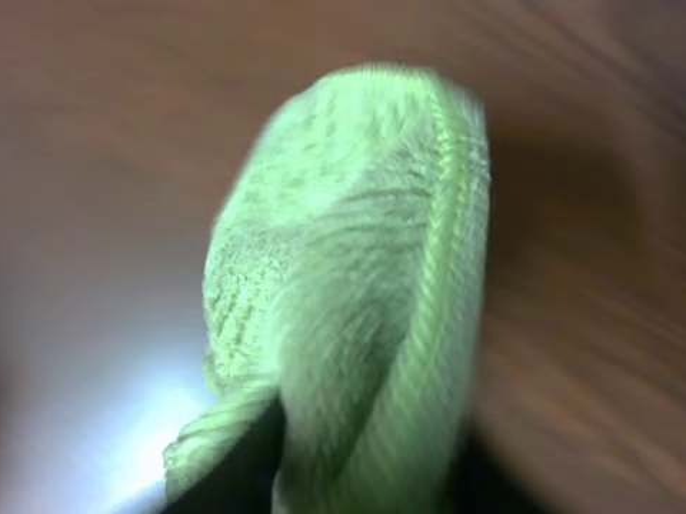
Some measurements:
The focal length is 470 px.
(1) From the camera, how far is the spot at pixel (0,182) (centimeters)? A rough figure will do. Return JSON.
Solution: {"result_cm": 32}
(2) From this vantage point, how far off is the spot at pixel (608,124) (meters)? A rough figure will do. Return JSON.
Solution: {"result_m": 0.28}
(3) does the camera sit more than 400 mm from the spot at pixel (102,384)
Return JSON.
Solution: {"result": false}
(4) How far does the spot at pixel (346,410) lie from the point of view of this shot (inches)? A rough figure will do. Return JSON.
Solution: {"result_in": 4}
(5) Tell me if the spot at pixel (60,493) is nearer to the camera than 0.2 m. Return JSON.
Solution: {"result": false}
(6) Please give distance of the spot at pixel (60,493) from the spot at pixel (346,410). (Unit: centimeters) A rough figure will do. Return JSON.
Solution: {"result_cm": 28}
